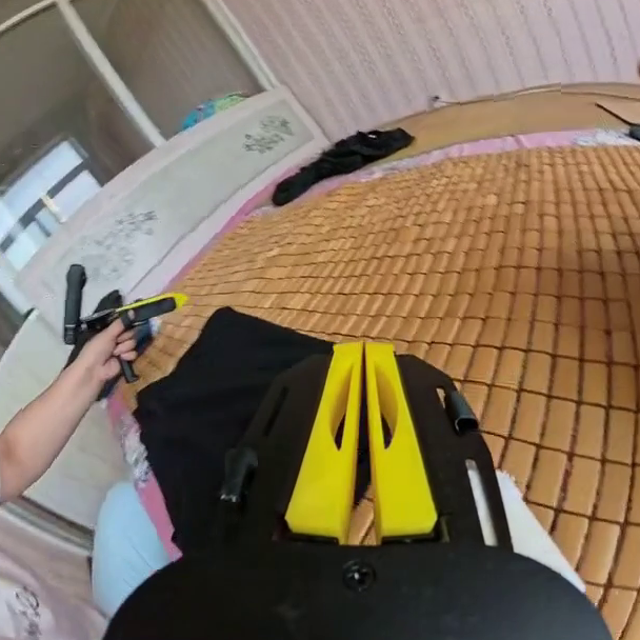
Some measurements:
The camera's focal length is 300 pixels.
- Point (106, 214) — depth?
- approx. 122.6 centimeters
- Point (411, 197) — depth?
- approx. 65.7 centimeters
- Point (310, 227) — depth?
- approx. 84.8 centimeters
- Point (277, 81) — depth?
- approx. 180.7 centimeters
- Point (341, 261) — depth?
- approx. 59.8 centimeters
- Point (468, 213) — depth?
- approx. 48.6 centimeters
